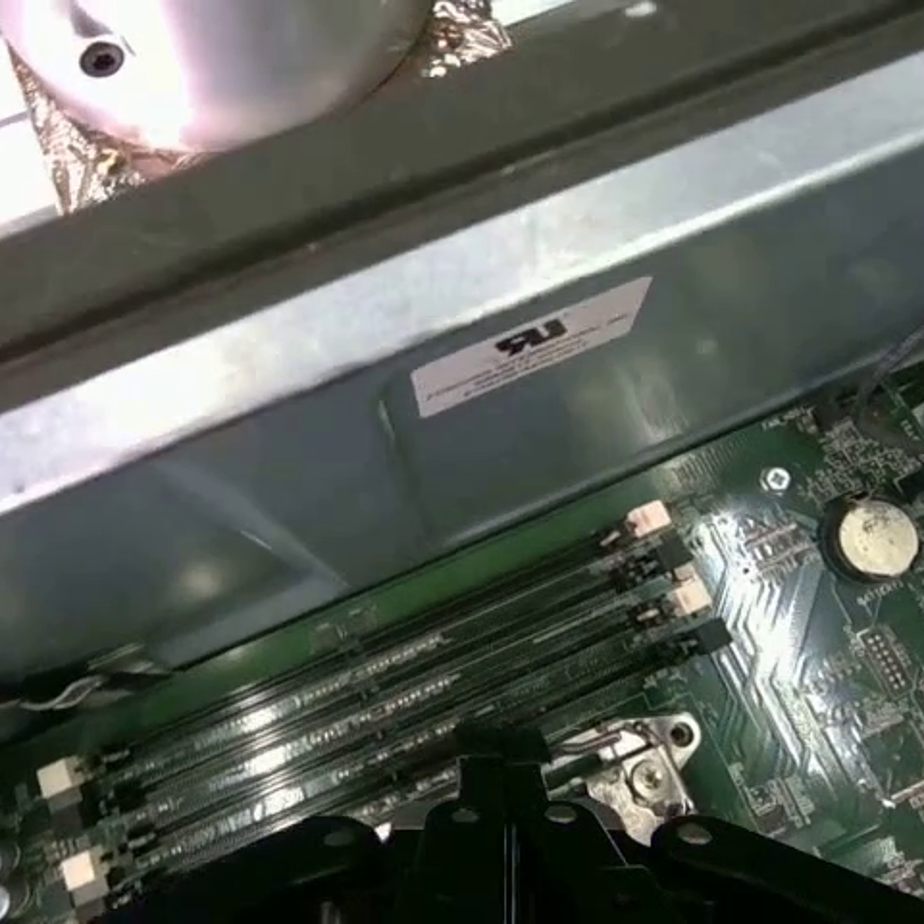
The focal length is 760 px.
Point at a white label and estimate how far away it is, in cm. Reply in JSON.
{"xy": [491, 364], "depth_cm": 9.4}
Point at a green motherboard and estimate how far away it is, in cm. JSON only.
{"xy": [882, 720], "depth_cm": 18.7}
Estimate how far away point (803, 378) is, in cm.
19.1
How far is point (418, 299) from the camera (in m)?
0.053
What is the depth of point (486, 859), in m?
0.099
